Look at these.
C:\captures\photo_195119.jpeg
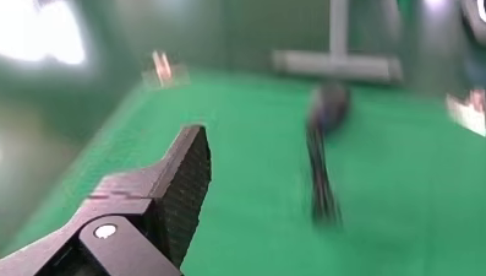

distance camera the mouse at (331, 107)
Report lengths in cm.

About 79.0cm

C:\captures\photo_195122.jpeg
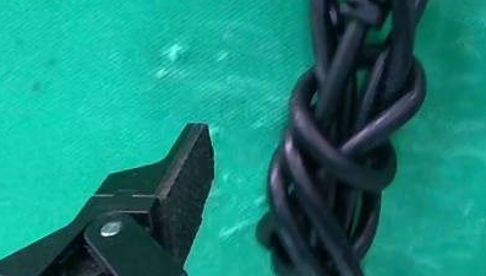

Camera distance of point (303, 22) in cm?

About 17.9cm

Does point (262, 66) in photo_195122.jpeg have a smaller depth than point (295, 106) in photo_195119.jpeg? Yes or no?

Yes

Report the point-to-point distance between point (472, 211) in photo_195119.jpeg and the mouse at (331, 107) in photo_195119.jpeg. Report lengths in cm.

About 25.7cm

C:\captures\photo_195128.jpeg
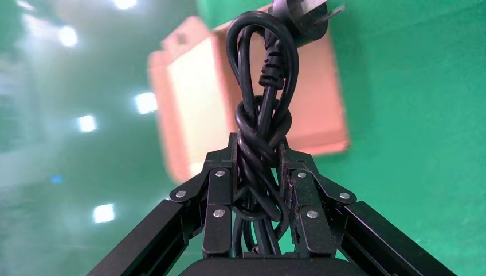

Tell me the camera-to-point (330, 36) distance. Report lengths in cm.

About 41.8cm

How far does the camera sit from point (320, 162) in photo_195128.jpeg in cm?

About 44.2cm

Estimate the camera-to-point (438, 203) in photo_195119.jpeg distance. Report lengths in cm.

About 66.4cm

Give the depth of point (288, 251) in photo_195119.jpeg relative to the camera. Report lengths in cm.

About 64.1cm

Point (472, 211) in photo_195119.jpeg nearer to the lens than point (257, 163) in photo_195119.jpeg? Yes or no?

Yes

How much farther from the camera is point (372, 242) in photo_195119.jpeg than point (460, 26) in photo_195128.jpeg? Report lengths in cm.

29.3cm

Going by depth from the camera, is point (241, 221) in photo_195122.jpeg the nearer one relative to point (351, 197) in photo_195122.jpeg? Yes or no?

No

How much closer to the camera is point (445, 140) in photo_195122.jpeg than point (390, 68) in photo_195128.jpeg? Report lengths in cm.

20.4cm

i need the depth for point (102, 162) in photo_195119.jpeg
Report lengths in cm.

About 75.8cm

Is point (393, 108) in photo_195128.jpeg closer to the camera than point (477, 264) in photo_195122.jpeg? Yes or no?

No

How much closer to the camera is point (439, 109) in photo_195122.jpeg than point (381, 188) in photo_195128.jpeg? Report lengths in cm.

22.3cm

